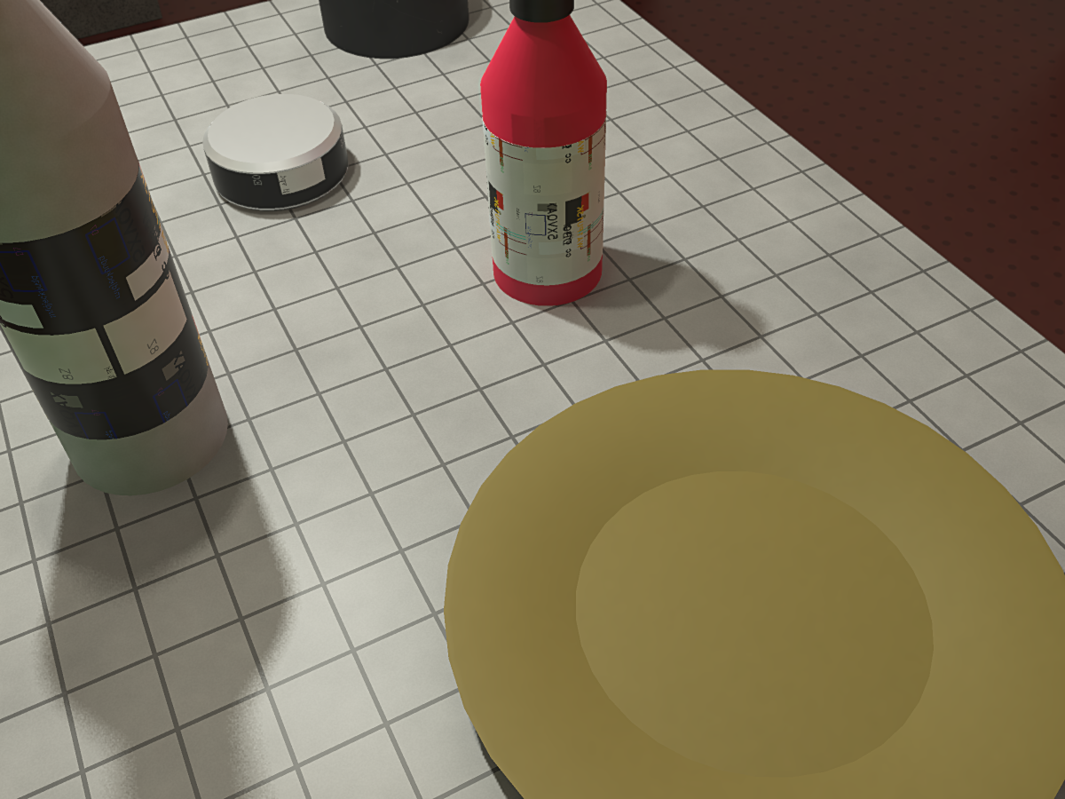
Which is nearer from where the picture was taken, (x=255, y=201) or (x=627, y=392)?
(x=627, y=392)

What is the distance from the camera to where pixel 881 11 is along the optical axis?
2.602 meters

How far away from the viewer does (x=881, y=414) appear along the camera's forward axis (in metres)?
0.500

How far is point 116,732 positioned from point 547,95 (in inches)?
13.03

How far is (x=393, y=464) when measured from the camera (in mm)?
508

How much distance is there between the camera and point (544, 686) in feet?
1.359

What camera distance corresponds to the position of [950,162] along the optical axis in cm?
215.6

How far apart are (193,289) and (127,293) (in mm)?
178

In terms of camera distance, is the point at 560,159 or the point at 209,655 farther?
the point at 560,159

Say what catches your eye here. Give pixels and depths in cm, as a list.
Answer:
- plate (755, 604): 44.5 cm

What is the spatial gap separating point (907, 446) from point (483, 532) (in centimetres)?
20.0

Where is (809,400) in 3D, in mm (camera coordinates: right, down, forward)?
(133, 1, 509)

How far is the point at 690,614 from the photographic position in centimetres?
44.2

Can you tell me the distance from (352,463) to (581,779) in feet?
0.636

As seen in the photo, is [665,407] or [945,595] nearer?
[945,595]

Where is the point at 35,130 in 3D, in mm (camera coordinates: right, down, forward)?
(-172, -93, 367)

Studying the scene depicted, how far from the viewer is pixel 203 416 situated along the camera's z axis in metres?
0.497

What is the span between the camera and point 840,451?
0.492 m
